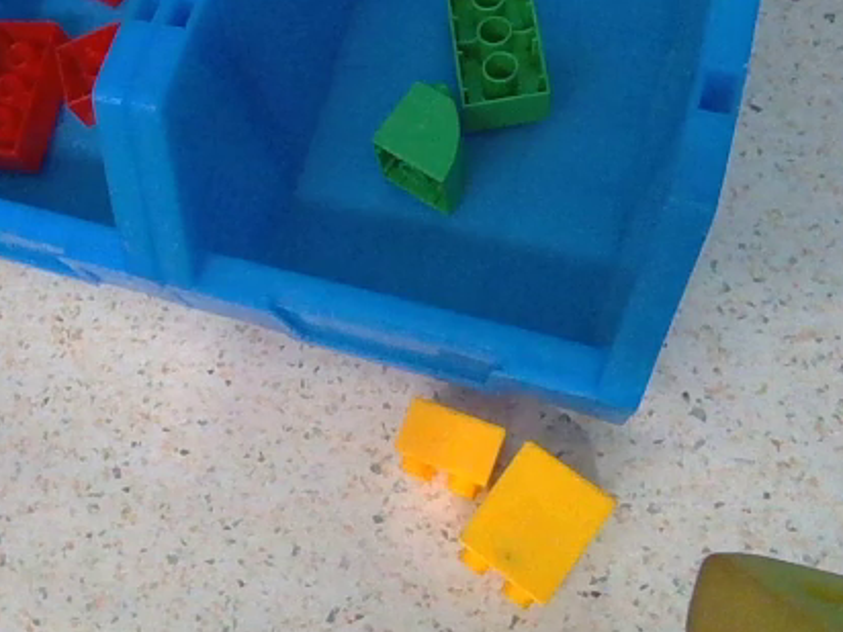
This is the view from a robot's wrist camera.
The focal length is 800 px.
Is it true that the part of the smooth blue plastic tray seen at column 224, row 189 is anywhere but the right half of the image?
Answer:
yes
Treating the picture as a map oriented with south at the top, which is further south: the yellow lego seen at column 543, row 512 or the green lego seen at column 494, row 11?
Answer:
the green lego
Would a small move of the gripper to the camera's left take it farther from the green lego seen at column 494, row 11?
Answer:
yes
Would the smooth blue plastic tray seen at column 224, row 189 get closer to the centre if the camera's view shifted left?
Answer:
yes
